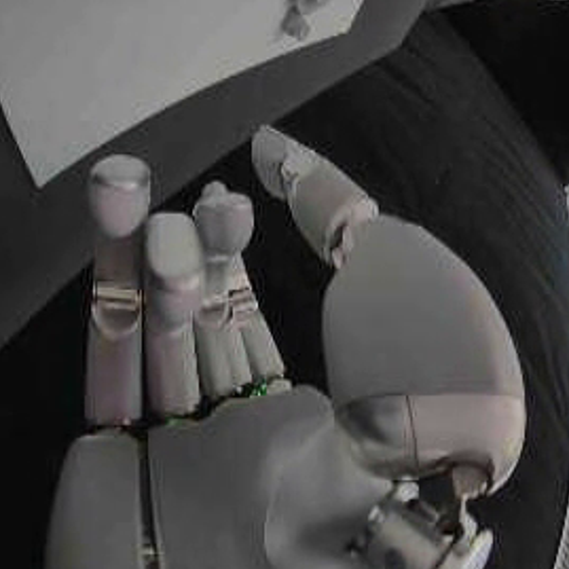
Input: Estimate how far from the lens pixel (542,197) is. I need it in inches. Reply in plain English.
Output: The distance between the lens and pixel (542,197) is 48.9in.
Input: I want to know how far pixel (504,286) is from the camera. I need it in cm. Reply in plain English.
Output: The range from the camera to pixel (504,286) is 115.9cm.
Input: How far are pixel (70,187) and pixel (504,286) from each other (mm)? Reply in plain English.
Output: Going straight from pixel (70,187) to pixel (504,286) covers 1582mm.
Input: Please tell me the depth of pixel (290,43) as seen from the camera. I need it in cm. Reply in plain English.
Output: Pixel (290,43) sits 24.1cm from the camera.
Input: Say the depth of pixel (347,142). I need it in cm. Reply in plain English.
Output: Measured from the camera, pixel (347,142) is 125.9cm away.
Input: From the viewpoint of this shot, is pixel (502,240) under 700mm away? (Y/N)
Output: N
